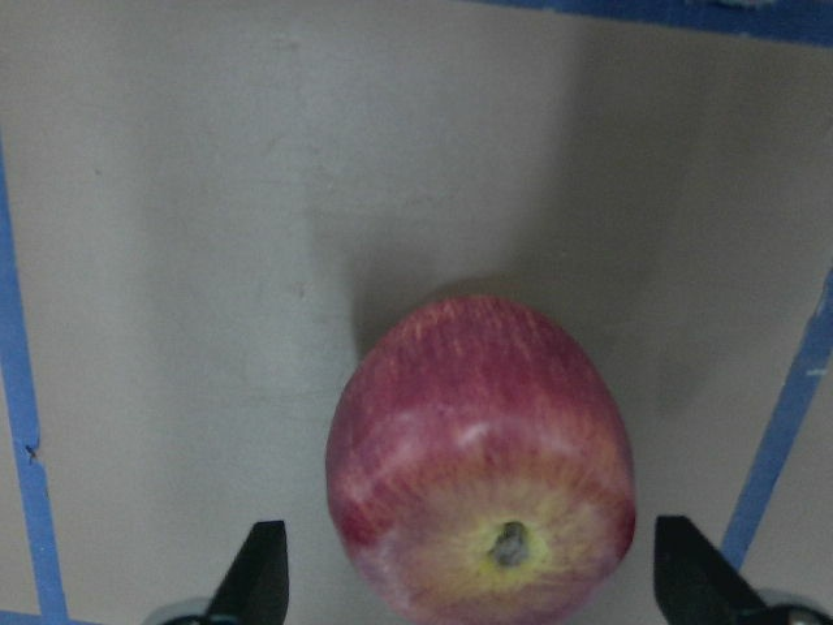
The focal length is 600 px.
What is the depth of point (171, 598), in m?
0.225
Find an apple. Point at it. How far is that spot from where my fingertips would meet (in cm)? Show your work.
Where the fingertips would meet: pixel (466, 531), depth: about 16.0 cm
Apple: pixel (482, 465), depth: about 12.0 cm
Ahead = object depth - fingertip depth = 12.0 - 16.0 = -4.0 cm
Right of the fingertips: about 0.0 cm
Down from the fingertips: about -2.7 cm
Distance = sqrt(ahead^2 + right^2 + down^2) = sqrt((-4.0)^2 + 0.0^2 + (-2.7)^2) = 4.8 cm
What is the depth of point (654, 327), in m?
0.175
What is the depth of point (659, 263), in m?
0.168
